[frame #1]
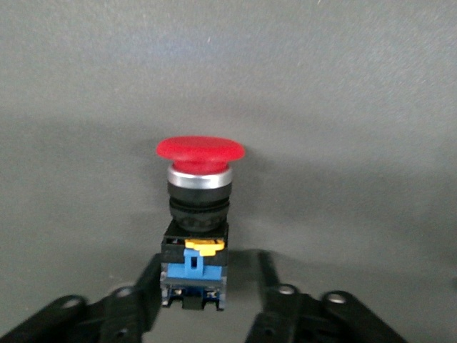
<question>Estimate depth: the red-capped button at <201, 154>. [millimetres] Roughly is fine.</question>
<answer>About 116 millimetres</answer>
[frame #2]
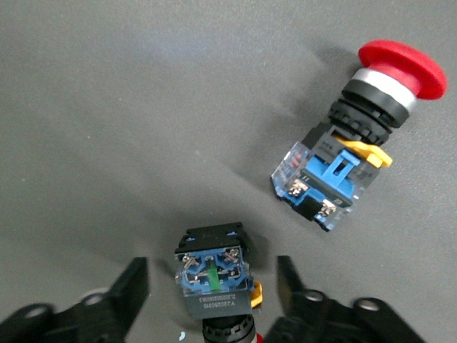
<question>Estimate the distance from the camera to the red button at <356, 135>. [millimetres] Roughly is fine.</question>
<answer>About 115 millimetres</answer>
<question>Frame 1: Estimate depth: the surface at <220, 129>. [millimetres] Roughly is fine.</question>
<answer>About 141 millimetres</answer>
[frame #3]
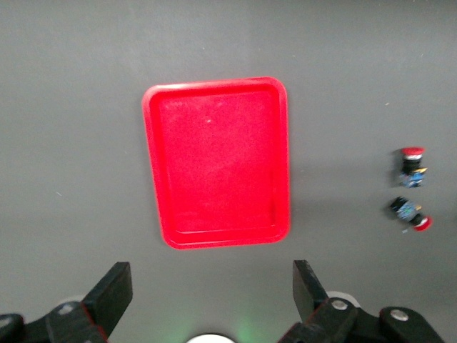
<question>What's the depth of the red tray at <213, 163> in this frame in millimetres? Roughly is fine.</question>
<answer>About 567 millimetres</answer>
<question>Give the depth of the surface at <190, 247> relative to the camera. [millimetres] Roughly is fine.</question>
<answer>About 587 millimetres</answer>
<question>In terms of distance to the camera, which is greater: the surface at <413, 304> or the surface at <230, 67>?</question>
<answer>The surface at <413, 304></answer>
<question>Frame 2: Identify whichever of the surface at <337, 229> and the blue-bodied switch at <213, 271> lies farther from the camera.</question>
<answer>The surface at <337, 229></answer>
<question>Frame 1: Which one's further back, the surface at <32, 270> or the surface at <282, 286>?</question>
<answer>The surface at <32, 270></answer>
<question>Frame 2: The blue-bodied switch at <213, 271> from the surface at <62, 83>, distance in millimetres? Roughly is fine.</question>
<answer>About 126 millimetres</answer>
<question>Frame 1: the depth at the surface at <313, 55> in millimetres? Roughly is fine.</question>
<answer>About 131 millimetres</answer>
